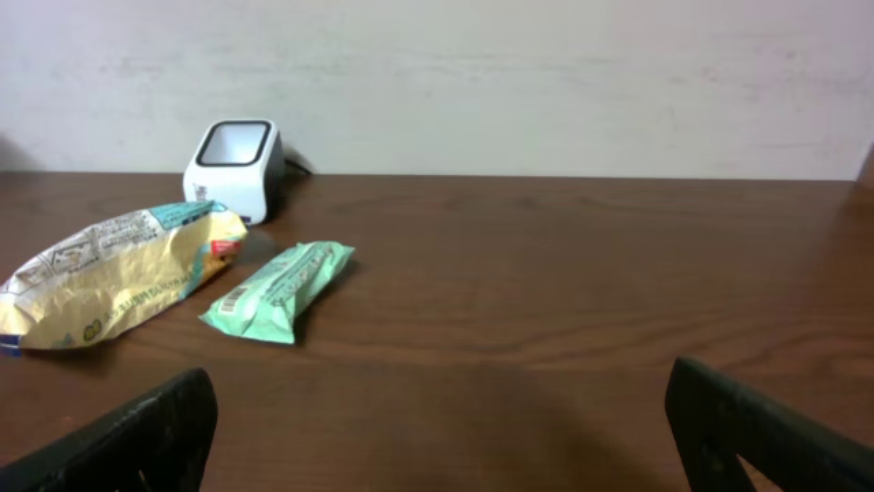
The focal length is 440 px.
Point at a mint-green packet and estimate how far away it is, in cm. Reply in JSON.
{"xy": [253, 313], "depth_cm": 32.7}
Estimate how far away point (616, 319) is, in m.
0.36
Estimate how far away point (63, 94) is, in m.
0.57
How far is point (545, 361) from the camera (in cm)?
31.8
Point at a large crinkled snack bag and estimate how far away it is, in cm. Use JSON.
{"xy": [126, 267], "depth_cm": 34.4}
